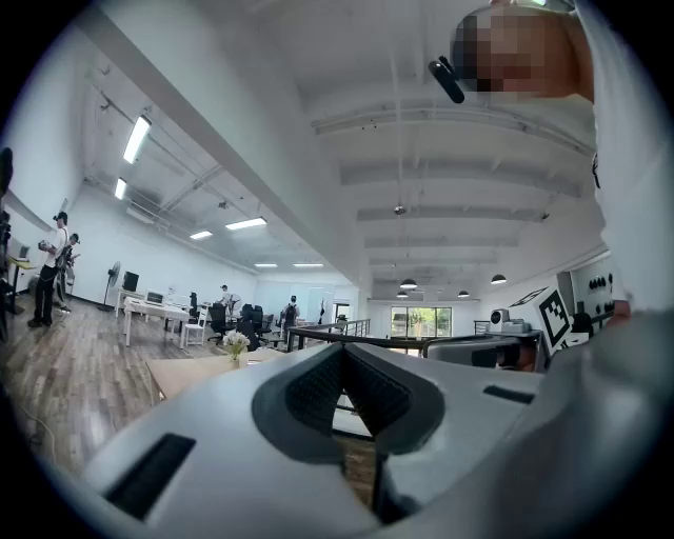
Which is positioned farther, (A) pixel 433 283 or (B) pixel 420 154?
(A) pixel 433 283

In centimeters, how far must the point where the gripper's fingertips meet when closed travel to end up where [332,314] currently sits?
563.5

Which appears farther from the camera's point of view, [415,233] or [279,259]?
[279,259]

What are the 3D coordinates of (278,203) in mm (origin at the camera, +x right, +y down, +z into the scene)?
(-553, -578, 1336)

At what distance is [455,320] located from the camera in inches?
204.01

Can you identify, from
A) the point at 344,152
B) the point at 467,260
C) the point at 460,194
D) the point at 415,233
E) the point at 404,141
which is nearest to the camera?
the point at 404,141

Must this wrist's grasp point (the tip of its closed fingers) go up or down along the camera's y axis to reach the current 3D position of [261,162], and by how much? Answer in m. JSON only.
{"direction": "up", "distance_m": 0.850}

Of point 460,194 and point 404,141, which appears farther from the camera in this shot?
point 460,194

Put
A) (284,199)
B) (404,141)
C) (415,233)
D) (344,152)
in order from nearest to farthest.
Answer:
1. (284,199)
2. (404,141)
3. (344,152)
4. (415,233)

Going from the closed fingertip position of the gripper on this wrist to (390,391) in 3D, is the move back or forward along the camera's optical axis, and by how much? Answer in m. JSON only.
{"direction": "back", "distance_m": 0.050}

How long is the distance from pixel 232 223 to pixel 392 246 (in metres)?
4.467

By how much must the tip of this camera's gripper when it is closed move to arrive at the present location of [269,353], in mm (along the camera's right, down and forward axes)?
(-687, 781, 1242)

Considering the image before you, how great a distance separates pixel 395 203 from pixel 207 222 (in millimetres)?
5660

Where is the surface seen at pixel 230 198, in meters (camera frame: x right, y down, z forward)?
(-2.693, -1.697, 3.287)

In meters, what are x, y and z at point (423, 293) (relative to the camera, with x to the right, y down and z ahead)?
(3.247, 1.006, 5.648)

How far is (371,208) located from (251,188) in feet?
9.760

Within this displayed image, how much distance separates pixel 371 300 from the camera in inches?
226.81

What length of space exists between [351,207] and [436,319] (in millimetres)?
4853

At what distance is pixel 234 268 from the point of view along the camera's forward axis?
19.234ft

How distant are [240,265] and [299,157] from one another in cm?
585.8

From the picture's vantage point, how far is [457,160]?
1930mm

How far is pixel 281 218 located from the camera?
1573 millimetres

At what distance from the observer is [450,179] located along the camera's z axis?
7.630ft

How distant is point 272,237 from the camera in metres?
5.294

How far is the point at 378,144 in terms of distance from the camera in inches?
78.10

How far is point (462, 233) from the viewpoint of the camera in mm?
3926

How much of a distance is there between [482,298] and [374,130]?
7.107 metres
